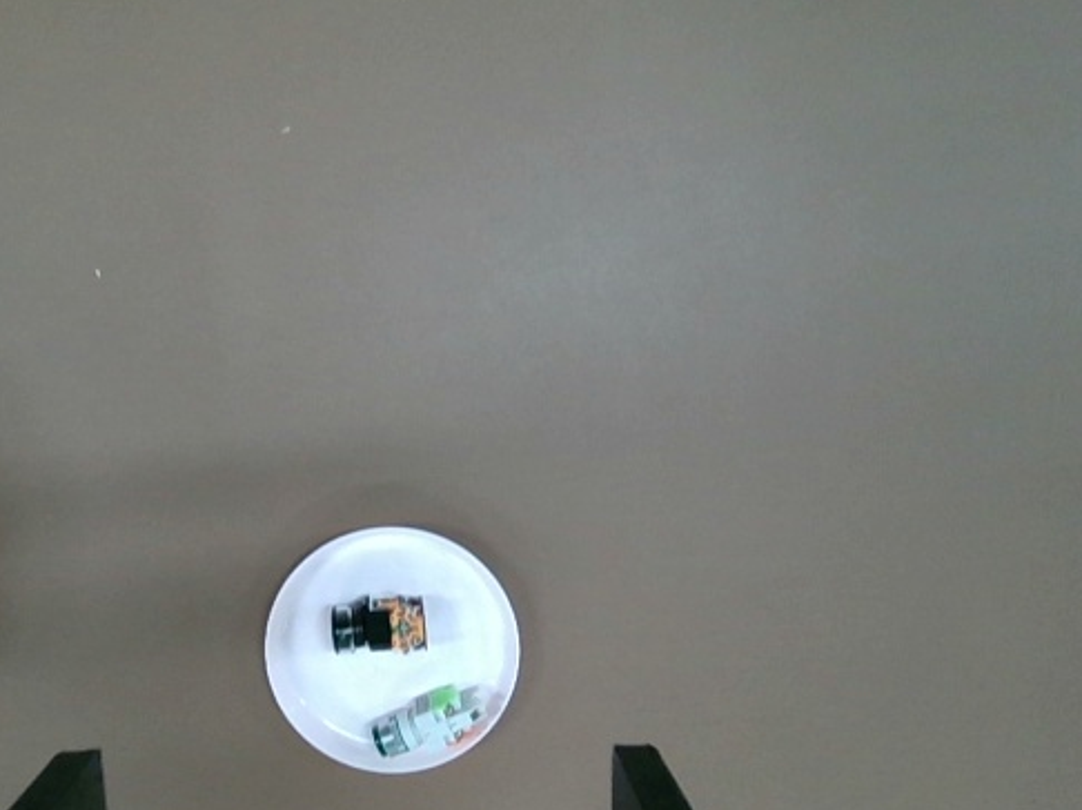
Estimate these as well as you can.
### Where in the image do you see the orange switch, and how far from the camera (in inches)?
(381, 624), 23.9 inches

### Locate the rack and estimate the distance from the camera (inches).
The camera can't see the rack from here.

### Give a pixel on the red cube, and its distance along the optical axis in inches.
This photo doesn't show any red cube.

